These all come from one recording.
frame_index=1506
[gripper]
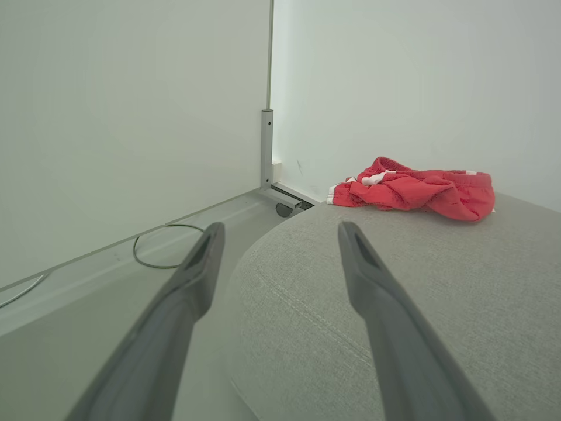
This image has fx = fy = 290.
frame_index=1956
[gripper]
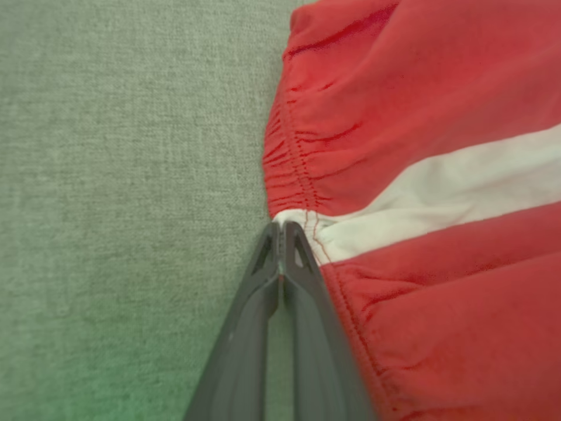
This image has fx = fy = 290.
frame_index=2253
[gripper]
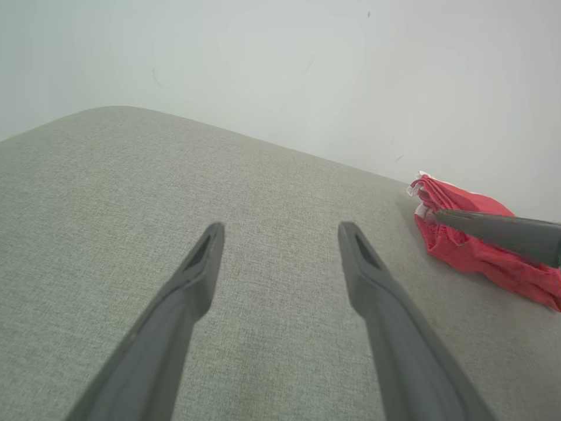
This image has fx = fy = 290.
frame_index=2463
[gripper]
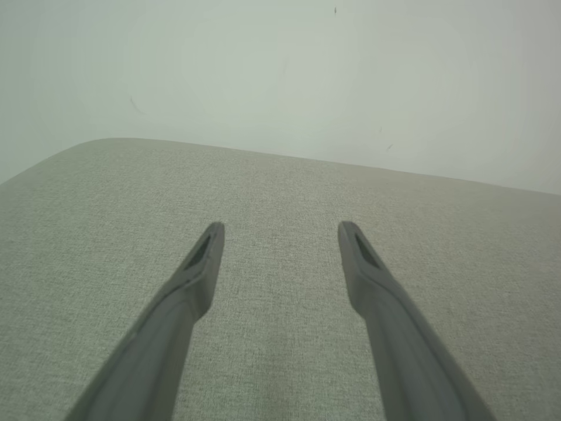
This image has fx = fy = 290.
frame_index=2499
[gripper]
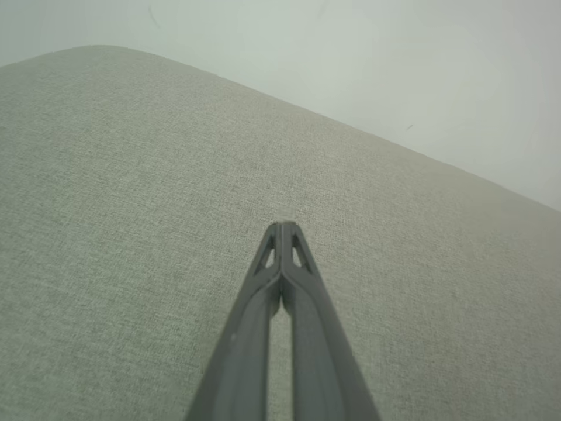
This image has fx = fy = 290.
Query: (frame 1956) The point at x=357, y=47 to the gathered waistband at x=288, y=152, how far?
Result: Roughly 2.1 inches.
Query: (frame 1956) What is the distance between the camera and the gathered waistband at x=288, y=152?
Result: That's 4.3 inches.
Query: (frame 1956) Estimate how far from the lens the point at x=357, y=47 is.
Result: Maybe 4.7 inches.
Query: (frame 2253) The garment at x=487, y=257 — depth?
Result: 10.9 inches from the camera.
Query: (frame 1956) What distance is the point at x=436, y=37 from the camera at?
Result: 4.3 inches from the camera.
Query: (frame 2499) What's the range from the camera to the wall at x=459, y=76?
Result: The wall at x=459, y=76 sits about 22.6 inches away.
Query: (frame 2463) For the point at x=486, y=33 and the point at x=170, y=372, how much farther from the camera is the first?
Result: I'd say 19.4 inches.
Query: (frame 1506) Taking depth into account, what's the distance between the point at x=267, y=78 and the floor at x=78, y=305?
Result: Best guess: 34.3 inches.
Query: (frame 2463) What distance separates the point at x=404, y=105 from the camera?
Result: The point at x=404, y=105 sits about 24.6 inches away.
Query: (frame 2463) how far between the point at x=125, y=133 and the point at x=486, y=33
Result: approx 31.4 inches
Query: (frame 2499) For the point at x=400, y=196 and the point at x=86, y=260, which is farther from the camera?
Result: The point at x=400, y=196 is the more distant one.
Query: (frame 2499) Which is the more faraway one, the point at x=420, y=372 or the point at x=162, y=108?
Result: The point at x=162, y=108, I'd say.
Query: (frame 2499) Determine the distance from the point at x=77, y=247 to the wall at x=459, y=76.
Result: Roughly 27.5 inches.
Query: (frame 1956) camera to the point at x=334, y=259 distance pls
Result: Depth: 4.0 inches.
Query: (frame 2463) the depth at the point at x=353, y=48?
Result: 22.6 inches.
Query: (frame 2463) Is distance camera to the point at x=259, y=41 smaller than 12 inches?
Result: No.
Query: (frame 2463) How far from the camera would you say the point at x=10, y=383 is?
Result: It's 6.1 inches away.
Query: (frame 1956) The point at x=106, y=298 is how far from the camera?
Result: Its depth is about 3.3 inches.
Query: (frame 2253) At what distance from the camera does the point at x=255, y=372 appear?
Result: Depth: 7.2 inches.
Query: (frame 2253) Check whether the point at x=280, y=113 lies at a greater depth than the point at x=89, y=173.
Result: Yes.
